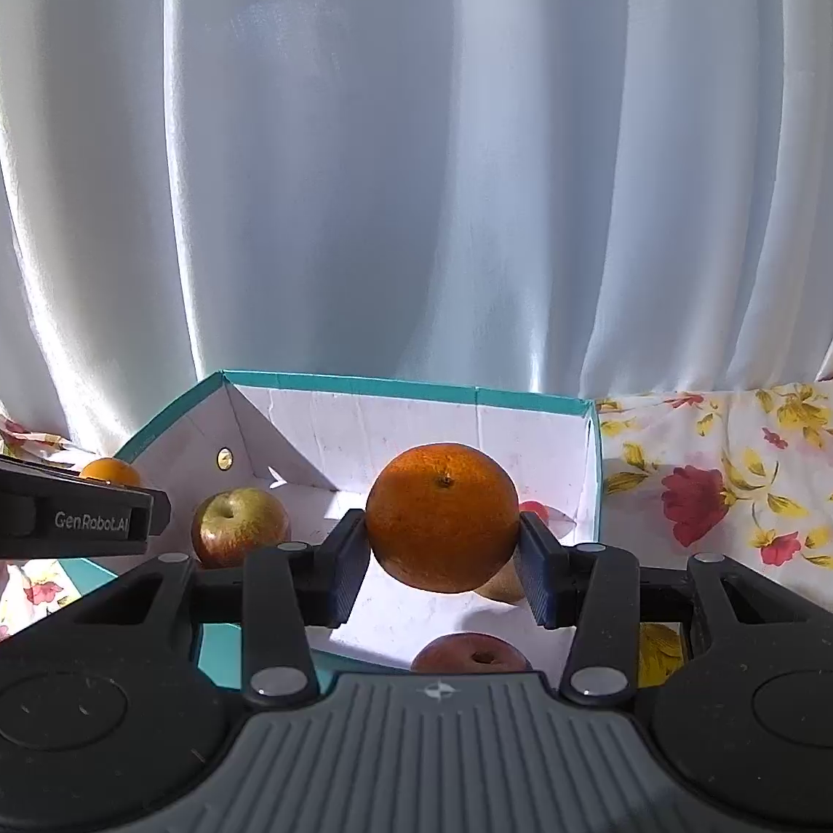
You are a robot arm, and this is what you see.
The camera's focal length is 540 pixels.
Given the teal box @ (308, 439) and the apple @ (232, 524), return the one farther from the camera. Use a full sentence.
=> For the teal box @ (308, 439) versus the apple @ (232, 524), the deeper object is the teal box.
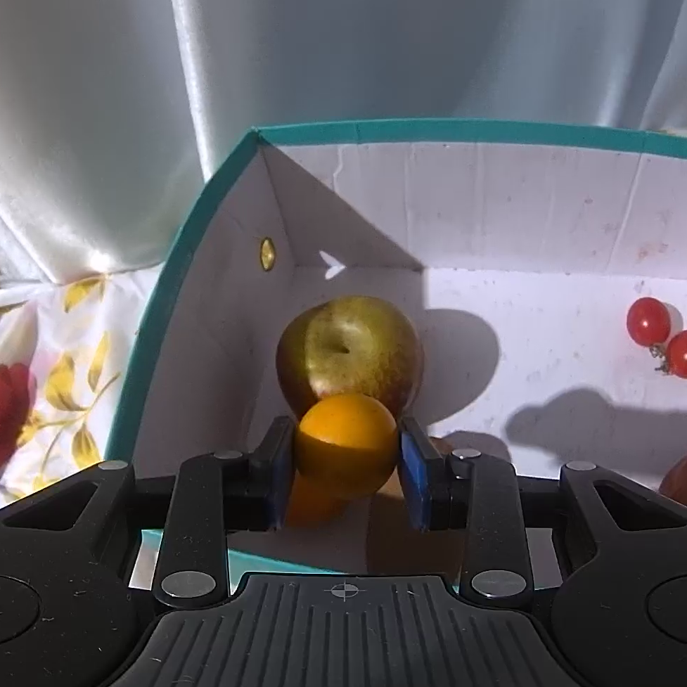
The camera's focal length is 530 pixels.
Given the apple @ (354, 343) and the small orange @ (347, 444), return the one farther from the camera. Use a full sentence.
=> For the apple @ (354, 343) versus the small orange @ (347, 444), the deeper object is the apple.
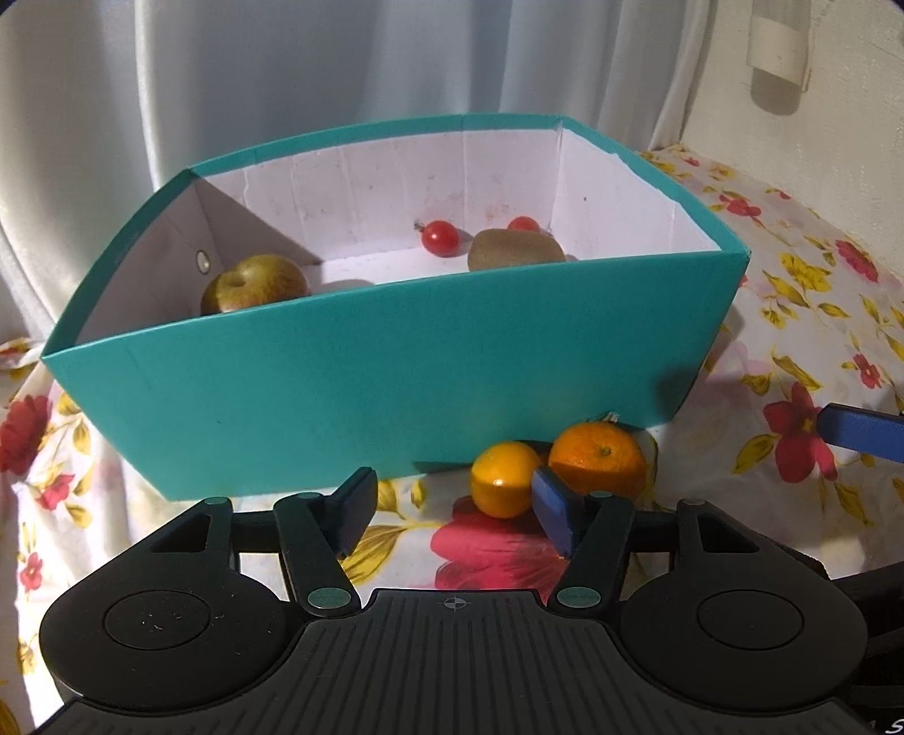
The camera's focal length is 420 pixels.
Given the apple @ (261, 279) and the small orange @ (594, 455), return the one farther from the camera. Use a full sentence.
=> For the apple @ (261, 279) versus the small orange @ (594, 455), the deeper object is the apple.
